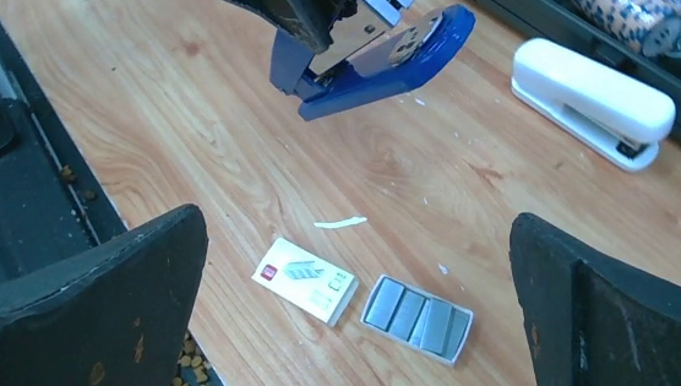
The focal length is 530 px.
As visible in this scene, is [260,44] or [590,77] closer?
[590,77]

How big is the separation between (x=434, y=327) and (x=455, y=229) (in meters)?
0.065

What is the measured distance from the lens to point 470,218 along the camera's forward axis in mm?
324

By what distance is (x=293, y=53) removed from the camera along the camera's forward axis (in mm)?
233

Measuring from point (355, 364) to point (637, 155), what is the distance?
212mm

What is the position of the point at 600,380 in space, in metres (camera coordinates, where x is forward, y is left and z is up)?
(0.089, -0.044, -0.032)

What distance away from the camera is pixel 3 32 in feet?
1.601

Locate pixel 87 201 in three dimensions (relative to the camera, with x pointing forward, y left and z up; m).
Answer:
(0.388, 0.180, -0.006)

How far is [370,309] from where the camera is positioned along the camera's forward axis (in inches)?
11.71

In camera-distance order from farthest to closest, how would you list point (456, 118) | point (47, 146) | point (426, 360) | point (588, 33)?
1. point (47, 146)
2. point (456, 118)
3. point (588, 33)
4. point (426, 360)

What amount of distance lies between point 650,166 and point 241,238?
0.265m

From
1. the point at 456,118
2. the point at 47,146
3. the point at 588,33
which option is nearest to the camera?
the point at 588,33

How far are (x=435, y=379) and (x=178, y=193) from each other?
0.209 metres

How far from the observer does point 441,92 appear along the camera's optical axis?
0.372 meters

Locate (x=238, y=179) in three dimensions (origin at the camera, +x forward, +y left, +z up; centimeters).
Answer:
(36.8, 7.0, 1.0)

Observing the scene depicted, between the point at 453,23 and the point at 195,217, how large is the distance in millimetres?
104

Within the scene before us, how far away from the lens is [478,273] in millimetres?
308

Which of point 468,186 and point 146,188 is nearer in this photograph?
point 468,186

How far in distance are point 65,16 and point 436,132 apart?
360 mm

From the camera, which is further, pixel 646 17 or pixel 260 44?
pixel 260 44

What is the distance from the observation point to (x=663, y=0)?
30.0 centimetres

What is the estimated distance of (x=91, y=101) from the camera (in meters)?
0.427

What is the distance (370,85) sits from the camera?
19.6cm
